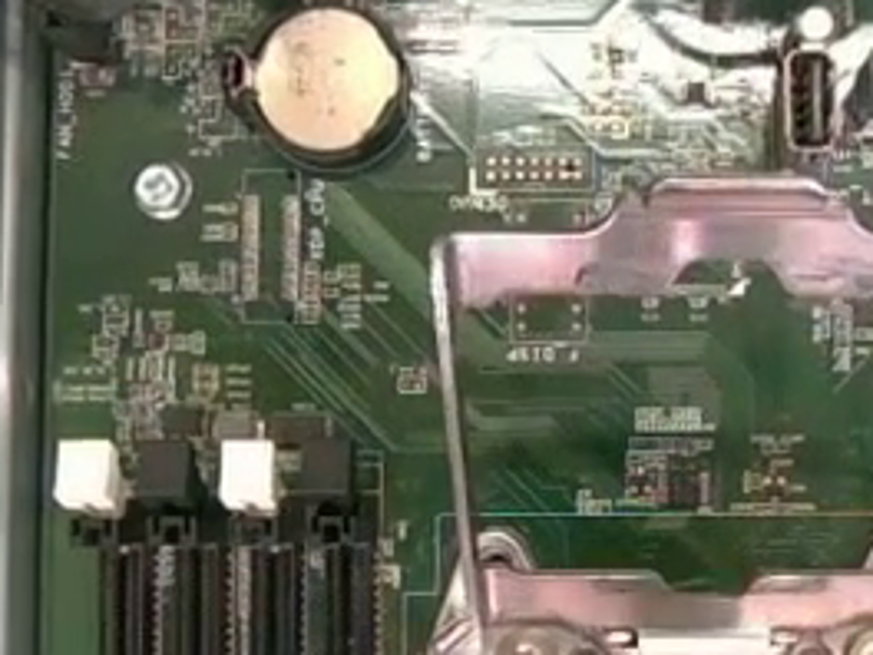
**how wide the coin battery near (332,81) is in cm? No need to be exact.**
2 cm.

**The coin battery near (332,81) — depth?
1. 18 cm 2. 37 cm**
1. 18 cm

